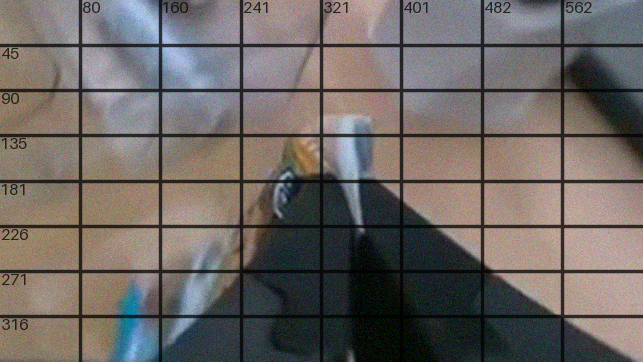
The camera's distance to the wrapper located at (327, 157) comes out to 11.4 centimeters.
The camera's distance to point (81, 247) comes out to 44.9 centimeters.
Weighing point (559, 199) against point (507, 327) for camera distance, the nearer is point (507, 327).
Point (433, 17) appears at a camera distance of 42.7 centimeters.
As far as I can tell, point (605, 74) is 52.6 centimeters from the camera.
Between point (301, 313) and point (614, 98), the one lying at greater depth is point (614, 98).
